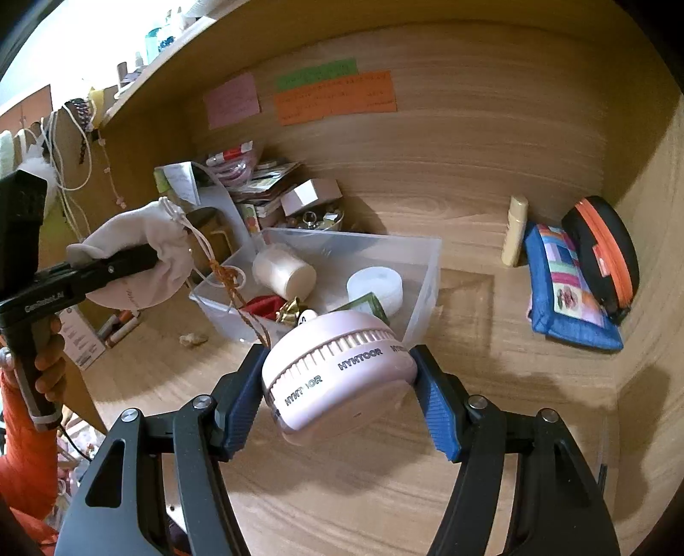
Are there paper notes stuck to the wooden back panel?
Yes, there are.
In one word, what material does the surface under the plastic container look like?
Wood
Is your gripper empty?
No, it is holding a pale pink round object.
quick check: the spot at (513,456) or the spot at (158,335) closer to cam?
spot at (513,456)
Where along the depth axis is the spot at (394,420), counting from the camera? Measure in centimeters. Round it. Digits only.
21
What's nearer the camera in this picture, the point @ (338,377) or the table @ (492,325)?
point @ (338,377)
